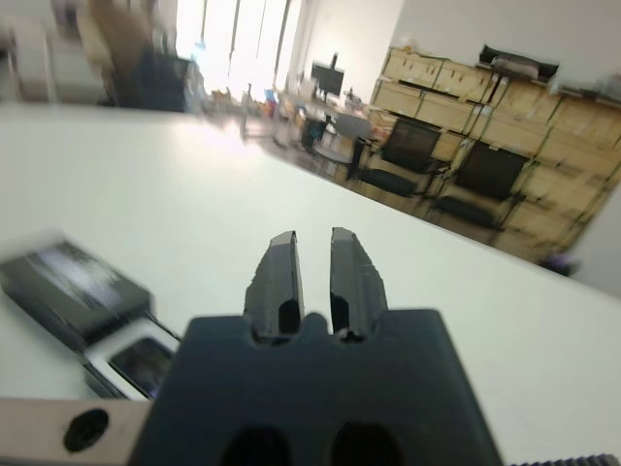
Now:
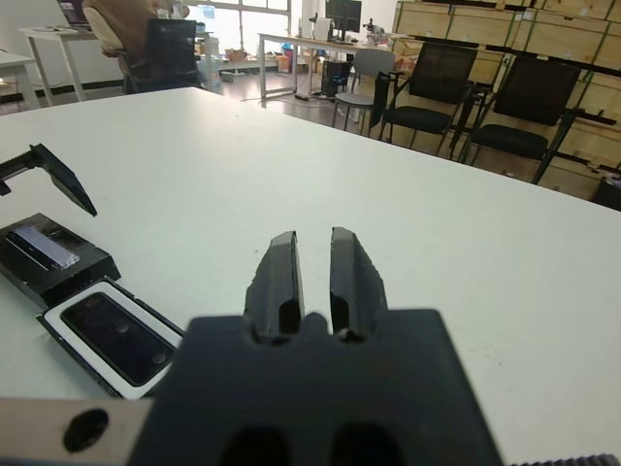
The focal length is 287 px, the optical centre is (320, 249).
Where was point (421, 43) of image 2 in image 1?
[394, 118]
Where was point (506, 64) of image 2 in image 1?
[464, 148]
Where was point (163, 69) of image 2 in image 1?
[150, 94]
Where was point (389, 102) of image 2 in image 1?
[363, 163]
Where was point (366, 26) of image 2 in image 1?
[345, 94]
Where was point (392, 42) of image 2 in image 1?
[368, 112]
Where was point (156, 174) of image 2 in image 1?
[173, 206]
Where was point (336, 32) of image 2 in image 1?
[318, 94]
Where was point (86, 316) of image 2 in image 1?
[138, 364]
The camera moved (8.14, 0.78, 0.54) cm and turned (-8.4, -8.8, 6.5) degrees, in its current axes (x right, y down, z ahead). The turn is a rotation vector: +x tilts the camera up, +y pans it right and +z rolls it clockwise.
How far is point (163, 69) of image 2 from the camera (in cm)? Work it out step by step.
In image 1: (150, 94)
Lens distortion: small
Without the rotation = (150, 94) rotated by (8.4, 8.8, -6.5) degrees = (175, 69)
Parallax in x = 175 − 163 = 12 px
Pixels from centre = 175 − 320 = -145 px
Depth = (focal length × move right − pixels from centre × move ahead) ÷ parallax = (287 × 8.14 − (-145) × 0.54) ÷ 12 = (2336.18 − (-78.3)) ÷ 12 = 2414.48 ÷ 12 = 201.2 cm
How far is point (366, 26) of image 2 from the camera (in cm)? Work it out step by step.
In image 1: (345, 94)
Lens distortion: small
Without the rotation = (345, 94) rotated by (8.4, 8.8, -6.5) degrees = (372, 25)
Parallax in x = 372 − 366 = 6 px, too small to triangulate
Depth ≈ 328.1 cm
